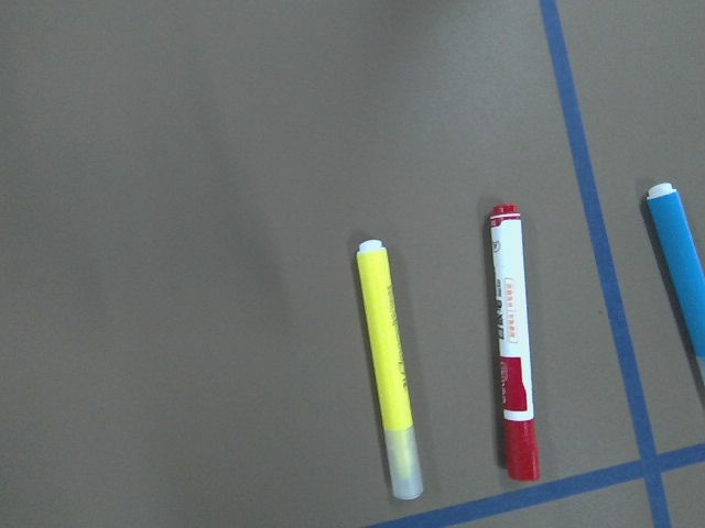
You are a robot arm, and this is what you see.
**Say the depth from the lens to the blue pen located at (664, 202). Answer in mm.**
279mm

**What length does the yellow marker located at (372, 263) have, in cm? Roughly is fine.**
14cm

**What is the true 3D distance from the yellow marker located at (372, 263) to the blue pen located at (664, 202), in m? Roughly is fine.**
0.16m

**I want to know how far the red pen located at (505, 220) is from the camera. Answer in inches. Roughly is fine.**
11in

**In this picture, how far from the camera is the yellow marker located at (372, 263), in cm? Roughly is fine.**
26cm

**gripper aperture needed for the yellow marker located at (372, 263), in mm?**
15mm

